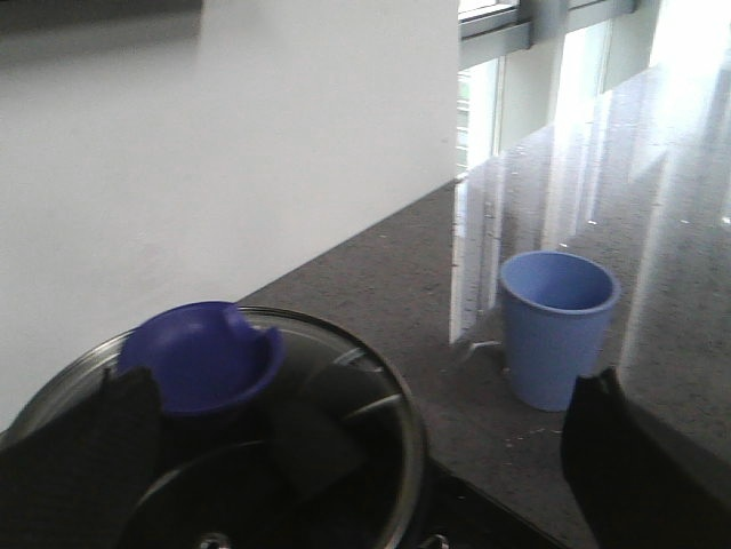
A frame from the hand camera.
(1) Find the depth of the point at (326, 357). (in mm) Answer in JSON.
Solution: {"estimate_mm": 290}
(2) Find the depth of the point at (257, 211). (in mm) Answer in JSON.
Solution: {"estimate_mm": 555}
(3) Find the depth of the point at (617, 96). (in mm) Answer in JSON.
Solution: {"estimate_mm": 1189}
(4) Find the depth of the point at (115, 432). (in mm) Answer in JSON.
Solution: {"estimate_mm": 85}
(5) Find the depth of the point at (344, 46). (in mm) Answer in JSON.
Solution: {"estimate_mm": 581}
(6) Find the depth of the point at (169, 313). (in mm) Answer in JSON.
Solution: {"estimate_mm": 240}
